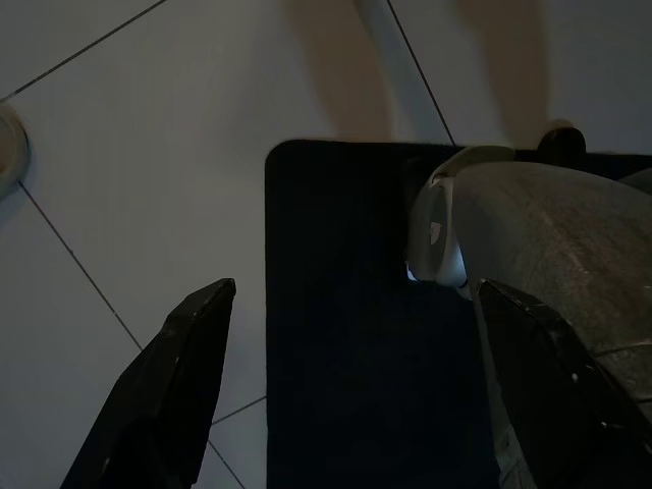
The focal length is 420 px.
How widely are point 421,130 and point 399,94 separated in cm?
5.9

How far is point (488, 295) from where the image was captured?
10.8 cm

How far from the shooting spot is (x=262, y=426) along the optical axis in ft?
2.169

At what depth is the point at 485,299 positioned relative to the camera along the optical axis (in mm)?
110

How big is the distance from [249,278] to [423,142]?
0.322 metres

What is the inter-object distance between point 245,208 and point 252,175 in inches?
1.87

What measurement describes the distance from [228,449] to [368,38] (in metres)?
0.655

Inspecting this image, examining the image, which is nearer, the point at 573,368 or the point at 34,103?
the point at 573,368

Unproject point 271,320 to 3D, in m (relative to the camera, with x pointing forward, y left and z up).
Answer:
(0.635, 0.083, -0.113)

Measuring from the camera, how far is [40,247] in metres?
0.589

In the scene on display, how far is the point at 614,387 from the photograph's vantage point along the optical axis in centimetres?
6.9

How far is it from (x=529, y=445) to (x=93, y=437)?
0.082 metres

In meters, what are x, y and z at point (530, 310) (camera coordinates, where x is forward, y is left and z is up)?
(0.087, -0.043, -0.013)

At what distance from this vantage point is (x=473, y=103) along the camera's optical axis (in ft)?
1.931

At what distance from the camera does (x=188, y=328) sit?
8.2cm

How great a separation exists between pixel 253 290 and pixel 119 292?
0.639 ft

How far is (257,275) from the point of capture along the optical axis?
2.020 ft

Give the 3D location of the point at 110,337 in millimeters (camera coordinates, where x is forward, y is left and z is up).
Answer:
(620, 321, -136)

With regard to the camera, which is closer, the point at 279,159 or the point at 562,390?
the point at 562,390

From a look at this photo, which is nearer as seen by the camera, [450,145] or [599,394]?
[599,394]

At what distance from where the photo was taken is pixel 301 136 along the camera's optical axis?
1.909ft
